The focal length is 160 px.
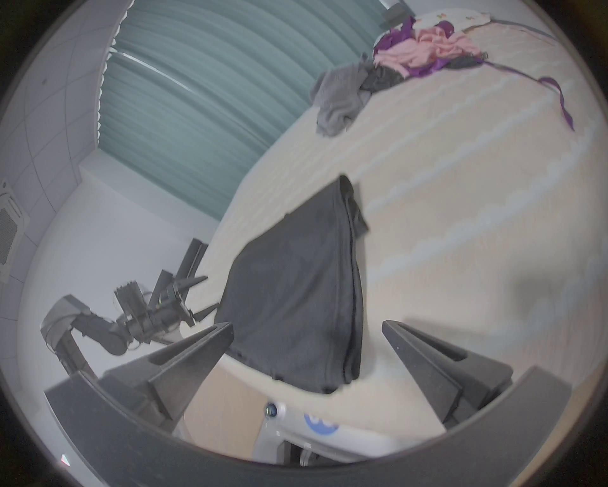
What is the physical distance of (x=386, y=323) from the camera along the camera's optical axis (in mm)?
86

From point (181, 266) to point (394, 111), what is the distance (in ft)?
8.612

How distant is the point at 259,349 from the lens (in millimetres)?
174

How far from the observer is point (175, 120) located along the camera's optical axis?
1.215m

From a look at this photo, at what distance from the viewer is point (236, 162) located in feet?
5.592

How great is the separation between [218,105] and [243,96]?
0.908 feet

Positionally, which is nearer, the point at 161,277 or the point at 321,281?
the point at 321,281

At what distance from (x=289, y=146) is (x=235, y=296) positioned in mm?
657

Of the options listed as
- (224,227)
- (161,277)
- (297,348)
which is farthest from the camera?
(161,277)

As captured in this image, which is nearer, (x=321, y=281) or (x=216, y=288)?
(x=321, y=281)

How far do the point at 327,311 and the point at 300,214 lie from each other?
0.142 metres

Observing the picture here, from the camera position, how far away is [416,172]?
5.61 inches

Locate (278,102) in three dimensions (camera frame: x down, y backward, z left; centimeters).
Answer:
(-125.9, -117.5, 21.9)

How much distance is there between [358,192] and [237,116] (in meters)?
1.736

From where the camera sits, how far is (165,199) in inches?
79.04

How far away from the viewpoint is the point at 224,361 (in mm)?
257

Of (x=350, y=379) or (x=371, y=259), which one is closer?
(x=350, y=379)

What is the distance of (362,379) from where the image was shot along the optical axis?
96mm

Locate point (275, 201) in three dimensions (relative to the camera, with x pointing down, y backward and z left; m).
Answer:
(-0.106, -0.408, 0.071)

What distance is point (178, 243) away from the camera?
210.9 centimetres

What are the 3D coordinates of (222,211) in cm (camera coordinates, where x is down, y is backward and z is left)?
(-51.0, -237.8, 126.9)

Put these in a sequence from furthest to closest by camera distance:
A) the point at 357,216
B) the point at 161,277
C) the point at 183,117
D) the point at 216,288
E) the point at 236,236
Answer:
1. the point at 161,277
2. the point at 183,117
3. the point at 236,236
4. the point at 216,288
5. the point at 357,216

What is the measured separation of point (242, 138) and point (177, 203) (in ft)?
5.147
